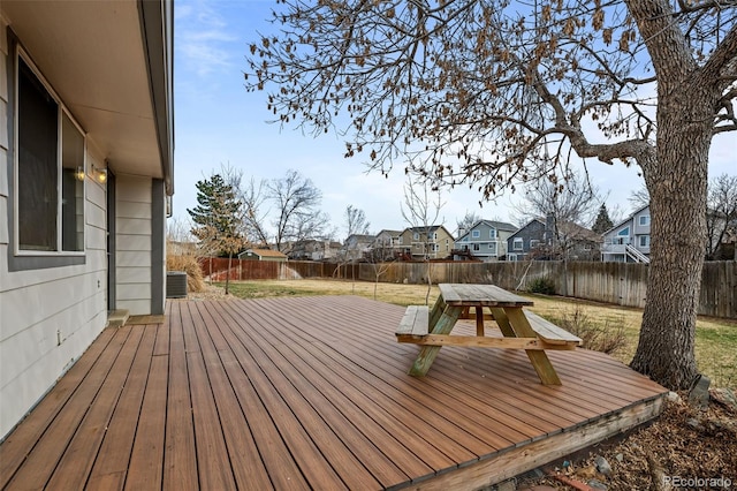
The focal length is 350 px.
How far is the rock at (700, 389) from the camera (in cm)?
279.1
